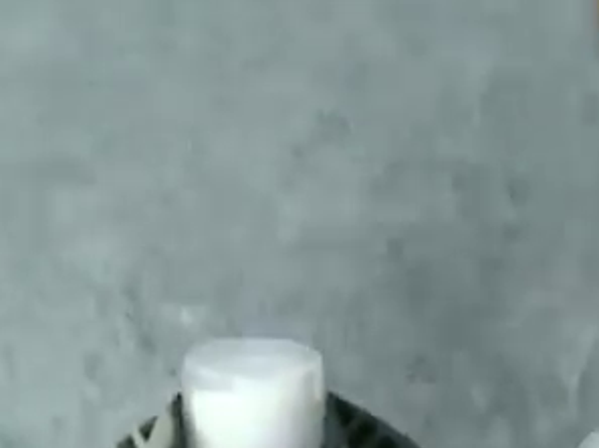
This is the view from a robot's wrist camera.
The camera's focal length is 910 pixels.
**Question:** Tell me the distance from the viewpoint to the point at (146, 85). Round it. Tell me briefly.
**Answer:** About 35 centimeters.

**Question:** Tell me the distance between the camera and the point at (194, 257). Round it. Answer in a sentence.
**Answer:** The camera is 31 centimeters from the point at (194, 257).

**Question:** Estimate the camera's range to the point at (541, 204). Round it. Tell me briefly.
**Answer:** About 31 centimeters from the camera.

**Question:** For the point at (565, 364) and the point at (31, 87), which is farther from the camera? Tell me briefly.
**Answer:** the point at (31, 87)

